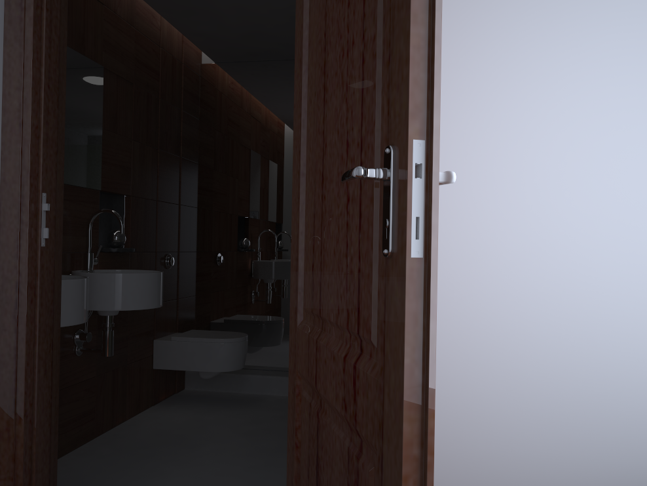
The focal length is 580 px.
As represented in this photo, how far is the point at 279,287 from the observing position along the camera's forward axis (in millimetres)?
4090

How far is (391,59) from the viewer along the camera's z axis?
73 centimetres

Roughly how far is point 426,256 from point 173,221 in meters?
3.35

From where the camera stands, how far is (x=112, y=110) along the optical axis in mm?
3098

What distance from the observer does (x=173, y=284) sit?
151 inches

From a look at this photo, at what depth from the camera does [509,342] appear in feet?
4.22

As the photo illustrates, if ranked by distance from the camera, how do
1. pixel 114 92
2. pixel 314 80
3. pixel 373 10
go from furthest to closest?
pixel 114 92 → pixel 314 80 → pixel 373 10

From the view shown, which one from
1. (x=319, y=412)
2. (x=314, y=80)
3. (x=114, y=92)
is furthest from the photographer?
(x=114, y=92)

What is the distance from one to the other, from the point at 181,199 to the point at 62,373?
5.07 ft

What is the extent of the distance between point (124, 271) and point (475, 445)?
218cm

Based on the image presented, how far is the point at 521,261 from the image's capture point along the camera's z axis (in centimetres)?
128

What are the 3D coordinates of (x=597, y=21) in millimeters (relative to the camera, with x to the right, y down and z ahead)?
(597, -482, 1263)

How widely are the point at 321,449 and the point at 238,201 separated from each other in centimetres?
324

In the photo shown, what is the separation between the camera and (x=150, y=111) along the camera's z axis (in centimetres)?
350

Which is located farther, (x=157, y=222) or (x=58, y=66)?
(x=157, y=222)

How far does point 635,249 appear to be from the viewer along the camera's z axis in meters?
1.24

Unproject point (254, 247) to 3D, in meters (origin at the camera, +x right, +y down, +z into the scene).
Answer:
(-0.49, 0.03, 4.13)

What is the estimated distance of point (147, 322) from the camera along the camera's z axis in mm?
3513

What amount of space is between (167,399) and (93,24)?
7.45 ft

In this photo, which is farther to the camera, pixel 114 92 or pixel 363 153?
pixel 114 92

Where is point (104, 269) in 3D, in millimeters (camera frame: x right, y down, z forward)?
(-1104, 135, 2933)

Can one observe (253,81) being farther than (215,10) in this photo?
Yes

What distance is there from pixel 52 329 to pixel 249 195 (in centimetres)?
267
